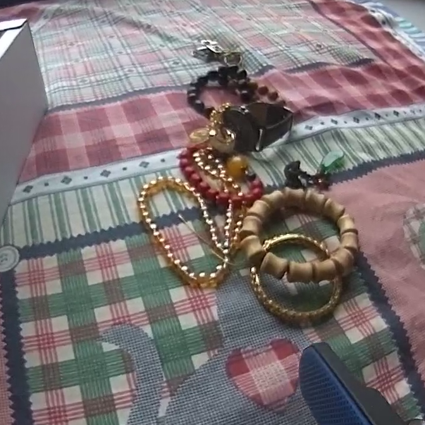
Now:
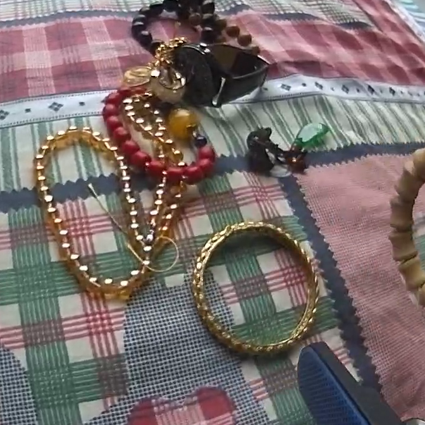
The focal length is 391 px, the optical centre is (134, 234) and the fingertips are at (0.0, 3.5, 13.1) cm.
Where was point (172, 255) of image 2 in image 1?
[243, 254]
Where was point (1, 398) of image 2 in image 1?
[136, 359]
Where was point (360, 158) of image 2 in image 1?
[372, 171]
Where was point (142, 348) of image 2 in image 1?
[230, 316]
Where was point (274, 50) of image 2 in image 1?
[296, 99]
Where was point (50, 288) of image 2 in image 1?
[162, 284]
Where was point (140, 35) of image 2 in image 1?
[195, 103]
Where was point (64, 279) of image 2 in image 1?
[171, 277]
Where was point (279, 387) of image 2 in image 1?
[328, 335]
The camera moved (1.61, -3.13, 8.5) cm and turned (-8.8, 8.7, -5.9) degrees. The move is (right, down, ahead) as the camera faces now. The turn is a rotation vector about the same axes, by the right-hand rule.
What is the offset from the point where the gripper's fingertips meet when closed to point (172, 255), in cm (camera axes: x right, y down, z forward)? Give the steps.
In image 1: (243, 254)
Lens distortion: small
Without the rotation = (243, 254) rotated by (8.8, -8.7, 5.9) degrees = (182, 202)
Shift in y = 202 - 255 = -53 px
Pixels from centre = 202 - 234 = -32 px
Depth = (focal length · move down - pixels from centre · move ahead) / shift = (391 · (-3.13) - (-32) · 8.5) / (-53) = (-1223.83 - (-272)) / (-53) = -951.83 / (-53) = 18.0 cm
Right of the camera = (x - centre x) · depth / focal length = (172 - 134) · 18.0 / 391 = 1.7 cm
Down from the camera = (y - centre y) · depth / focal length = (255 - 234) · 18.0 / 391 = 1.0 cm
From the fingertips = (right, down, depth) - fingertips = (1.7, 1.0, 18.0) - (0.0, 3.5, 13.1) = (1.7, -2.5, 4.9) cm
Between the fingers? no
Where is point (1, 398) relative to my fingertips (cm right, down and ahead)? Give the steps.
In image 1: (136, 359)
Lens distortion: too large to triangulate
Estimated depth ≈ 14.8 cm
Right of the camera ≈ -5.6 cm
Down from the camera ≈ 6.9 cm
From the fingertips = (right, down, depth) - fingertips = (-5.6, 6.9, 14.8) - (0.0, 3.5, 13.1) = (-5.6, 3.4, 1.7) cm
Between the fingers? no
